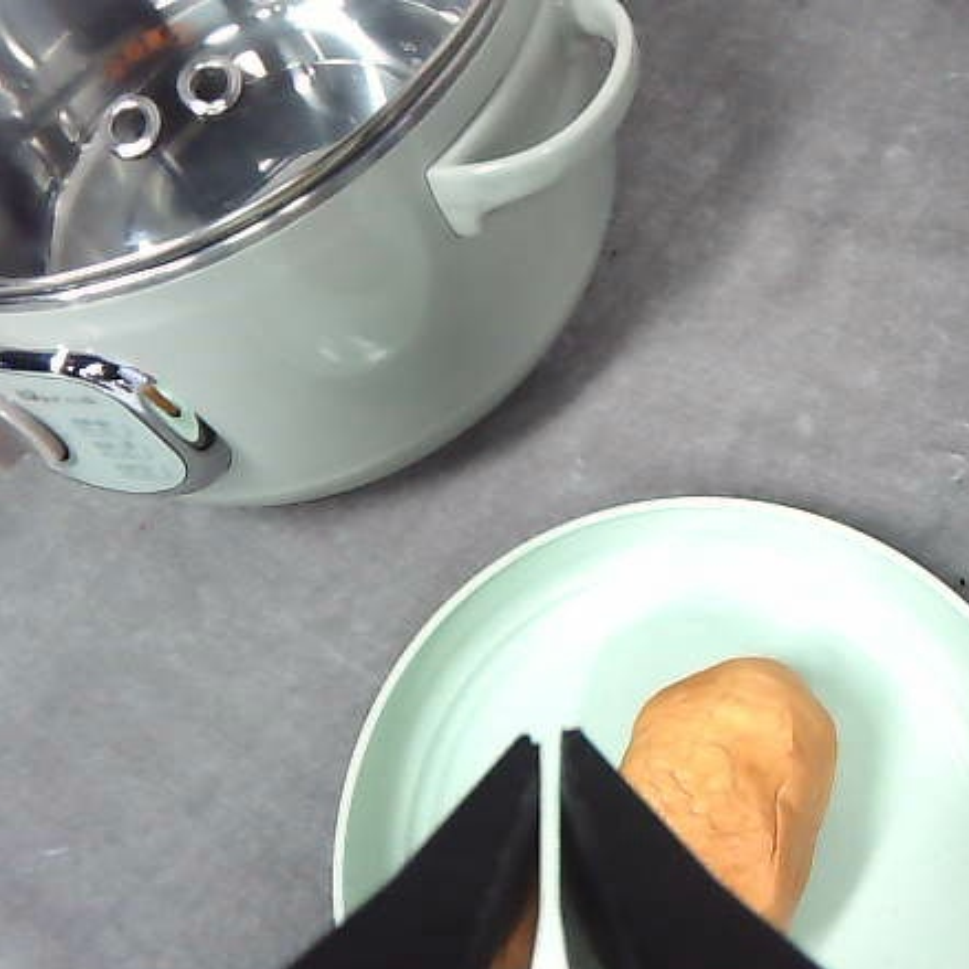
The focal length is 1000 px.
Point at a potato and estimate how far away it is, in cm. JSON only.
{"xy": [738, 773], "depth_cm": 23.9}
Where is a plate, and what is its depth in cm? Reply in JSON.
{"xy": [925, 641], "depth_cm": 28.5}
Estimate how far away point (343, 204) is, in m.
0.251
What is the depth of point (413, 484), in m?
0.364
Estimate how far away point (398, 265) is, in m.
0.271
